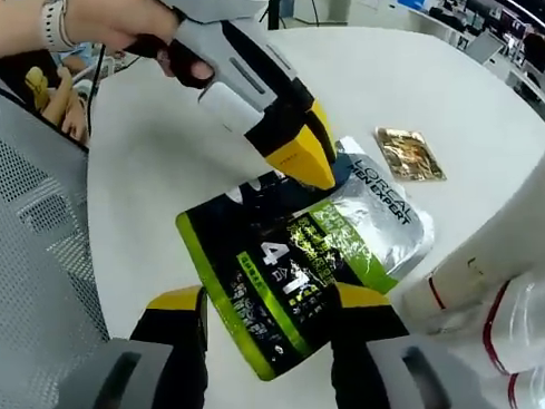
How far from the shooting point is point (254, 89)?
109 mm

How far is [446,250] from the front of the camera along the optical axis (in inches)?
5.46

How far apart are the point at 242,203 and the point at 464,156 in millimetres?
246

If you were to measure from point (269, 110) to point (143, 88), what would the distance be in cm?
24.4

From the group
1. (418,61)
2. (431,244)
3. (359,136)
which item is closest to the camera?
(431,244)

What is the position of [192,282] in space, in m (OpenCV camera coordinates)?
(-0.047, 0.047, 0.129)

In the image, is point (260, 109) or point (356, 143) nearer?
point (260, 109)

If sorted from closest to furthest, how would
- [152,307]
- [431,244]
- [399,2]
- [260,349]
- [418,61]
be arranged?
[152,307] → [260,349] → [431,244] → [418,61] → [399,2]

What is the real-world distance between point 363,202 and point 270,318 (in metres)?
0.099

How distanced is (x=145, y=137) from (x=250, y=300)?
0.177m

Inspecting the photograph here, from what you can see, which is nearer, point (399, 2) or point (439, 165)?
point (439, 165)

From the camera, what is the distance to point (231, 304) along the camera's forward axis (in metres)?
0.120

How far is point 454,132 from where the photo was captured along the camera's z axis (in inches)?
8.78

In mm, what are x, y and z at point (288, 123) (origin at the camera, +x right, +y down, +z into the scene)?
(9, -44, 123)

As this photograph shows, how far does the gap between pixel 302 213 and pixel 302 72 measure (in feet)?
0.704

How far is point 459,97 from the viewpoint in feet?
0.938

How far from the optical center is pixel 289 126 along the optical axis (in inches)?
4.83

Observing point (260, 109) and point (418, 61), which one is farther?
point (418, 61)

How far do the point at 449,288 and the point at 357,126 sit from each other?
175 mm

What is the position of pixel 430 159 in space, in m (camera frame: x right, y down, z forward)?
(0.155, -0.040, 0.190)

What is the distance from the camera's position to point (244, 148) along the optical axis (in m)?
0.190

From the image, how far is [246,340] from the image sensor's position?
0.362 ft

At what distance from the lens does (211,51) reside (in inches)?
3.70
